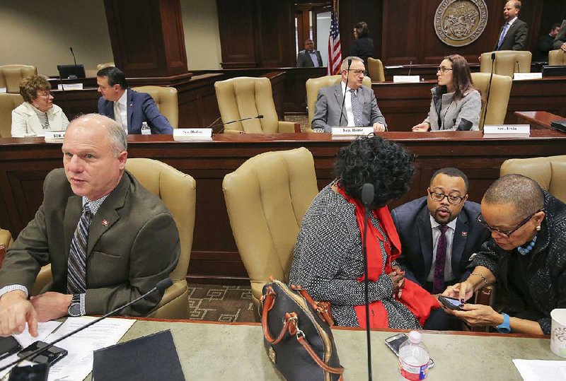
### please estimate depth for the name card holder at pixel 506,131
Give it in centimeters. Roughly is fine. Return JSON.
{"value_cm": 269}

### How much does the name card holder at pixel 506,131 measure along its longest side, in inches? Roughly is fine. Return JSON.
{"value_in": 10}

